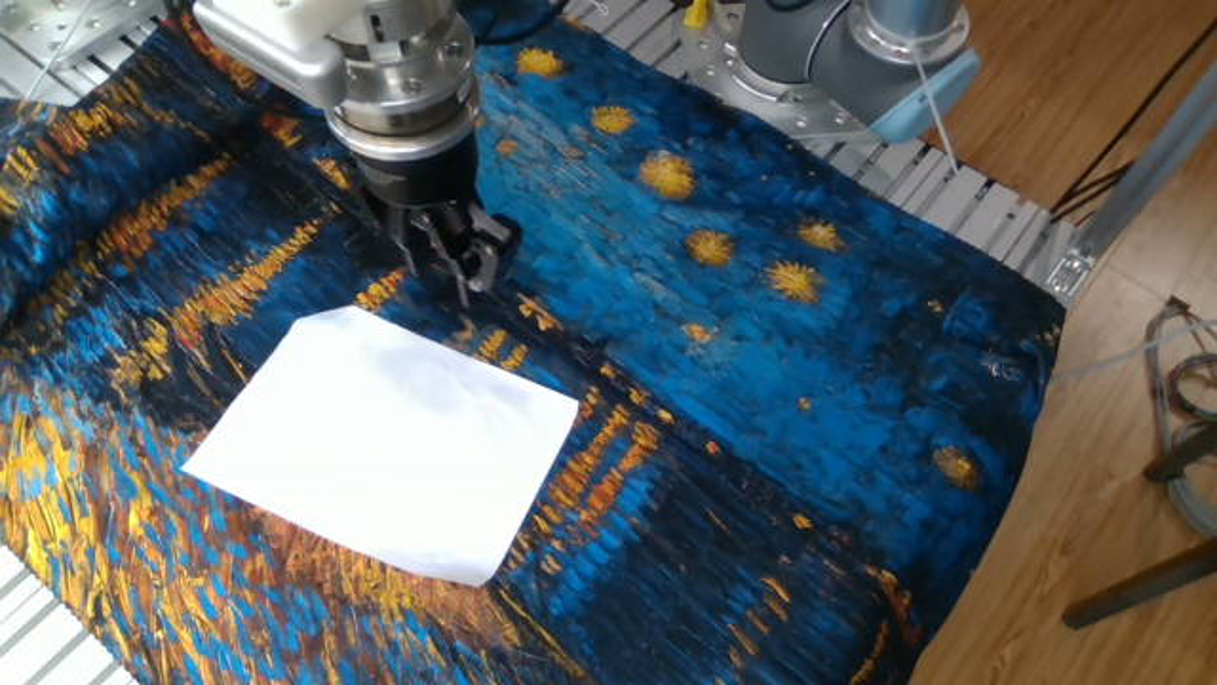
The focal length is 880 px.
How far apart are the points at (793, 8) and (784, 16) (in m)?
0.014
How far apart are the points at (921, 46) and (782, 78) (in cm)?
19.7
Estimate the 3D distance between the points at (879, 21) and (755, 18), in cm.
17.2
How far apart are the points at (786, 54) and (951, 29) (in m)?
0.189
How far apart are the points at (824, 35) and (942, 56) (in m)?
0.126
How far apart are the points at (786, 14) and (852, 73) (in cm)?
10.0
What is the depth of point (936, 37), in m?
0.807
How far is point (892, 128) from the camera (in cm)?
88.2
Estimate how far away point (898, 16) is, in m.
0.795
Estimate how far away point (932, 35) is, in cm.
80.4
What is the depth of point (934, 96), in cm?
84.6
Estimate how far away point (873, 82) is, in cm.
86.4
